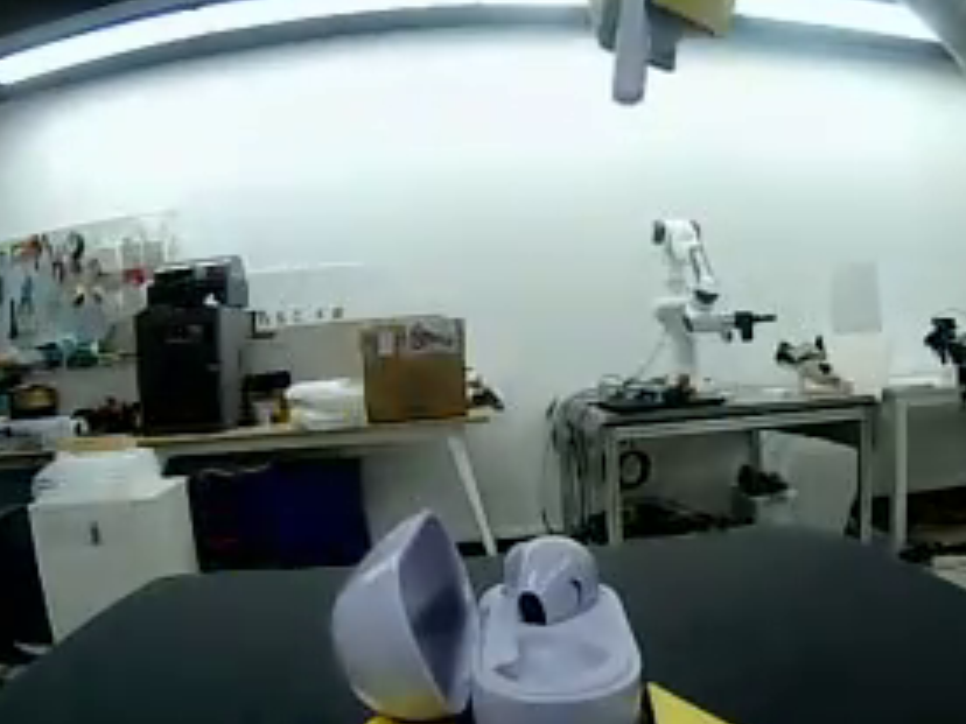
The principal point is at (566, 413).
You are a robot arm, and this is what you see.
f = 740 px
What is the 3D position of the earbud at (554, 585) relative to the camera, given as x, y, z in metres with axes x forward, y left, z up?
(0.110, 0.002, -0.026)
